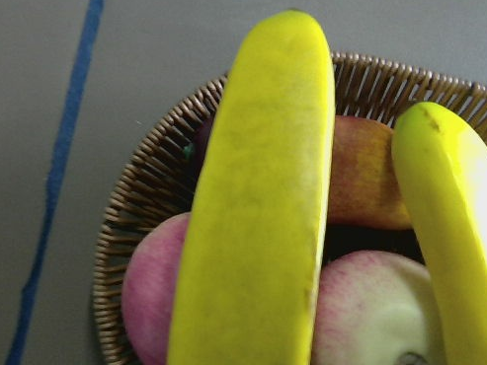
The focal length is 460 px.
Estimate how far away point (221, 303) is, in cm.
12.3
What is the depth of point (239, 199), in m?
0.128
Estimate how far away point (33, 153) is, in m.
0.281
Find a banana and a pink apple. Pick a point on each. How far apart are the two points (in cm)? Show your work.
Banana: pixel (245, 302), depth ≈ 12.0 cm
Pink apple: pixel (150, 277), depth ≈ 19.5 cm
Gap in the image plane ≈ 3.3 cm
Depth gap = 19.5 - 12.0 = 7.5 cm
Distance = √(gap in the image plane² + depth gap²) = √(3.3² + 7.5²) = 8.2 cm
